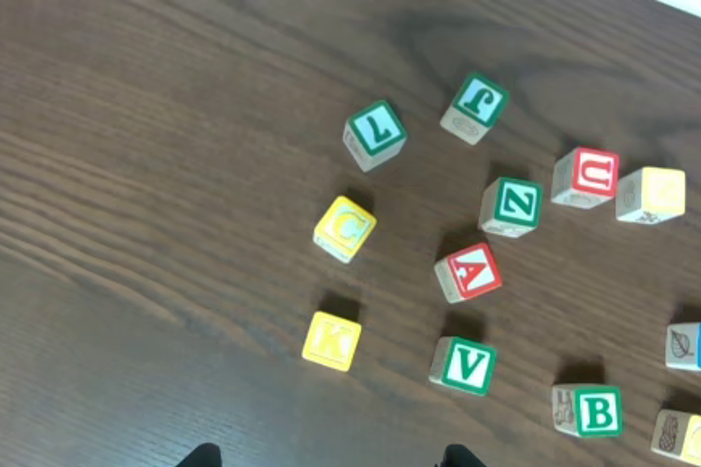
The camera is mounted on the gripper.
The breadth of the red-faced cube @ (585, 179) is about 1.5 inches.
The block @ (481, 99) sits 13.6 inches from the camera.
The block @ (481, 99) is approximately 1.2 inches in width.
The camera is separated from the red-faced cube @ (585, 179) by 13.5 inches.
